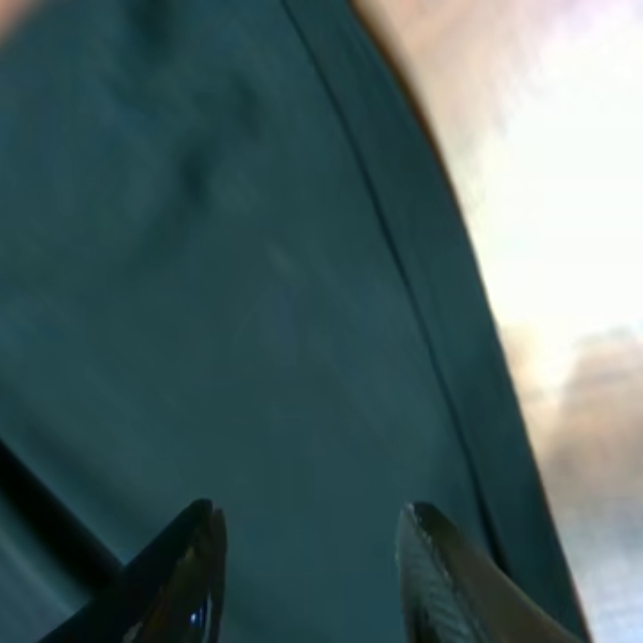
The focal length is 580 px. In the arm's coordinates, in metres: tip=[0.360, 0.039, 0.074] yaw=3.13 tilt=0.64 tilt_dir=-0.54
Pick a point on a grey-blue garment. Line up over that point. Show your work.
Grey-blue garment: pixel (133, 275)
Where the gripper would land: (468, 411)
Error right in the picture ≈ -0.142 m
Error up in the picture ≈ 0.033 m
Picture right, in the arm's axes = (cos(yaw), sin(yaw)) = (cos(3.13), sin(3.13)) = (-1.000, 0.012)
Picture up, in the arm's axes = (-sin(yaw), cos(yaw)) = (-0.012, -1.000)
Move = error right · picture right + error up · picture up = -0.142 · (-1.000, 0.012) + 0.033 · (-0.012, -1.000) = (0.142, -0.035) m
New position = tip + move = (0.360, 0.039) + (0.142, -0.035) = (0.502, 0.004) m
Distance to move = √(0.142² + (-0.035)²) = 0.146 m
Lined up before the move (within 0.02 m)? 0.146 ≥ 0.02, so no
